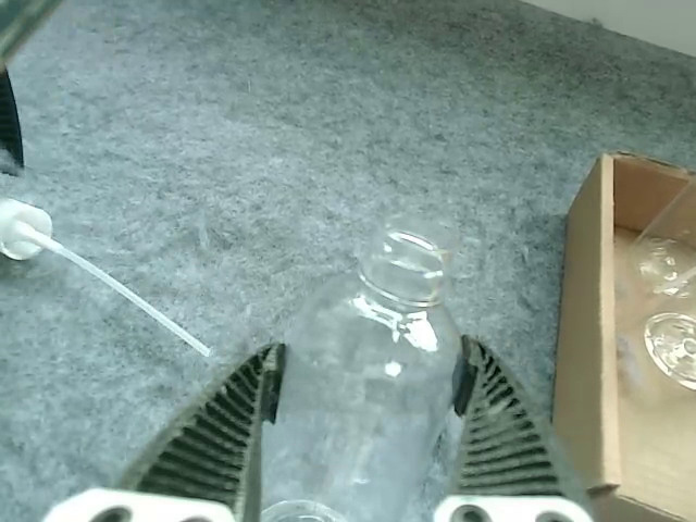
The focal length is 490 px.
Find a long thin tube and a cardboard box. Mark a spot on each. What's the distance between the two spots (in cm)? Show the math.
Long thin tube: pixel (23, 228), depth ≈ 20.3 cm
Cardboard box: pixel (626, 434), depth ≈ 19.2 cm
Offset across the image ≈ 25.6 cm
Depth offset = 20.3 - 19.2 = 1.1 cm
Straight-line distance = √(offset across the image² + depth offset²) = √(25.6² + 1.1²) = 25.6 cm
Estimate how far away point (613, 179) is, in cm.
23.5
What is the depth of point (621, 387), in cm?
20.2
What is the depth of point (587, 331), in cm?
18.4
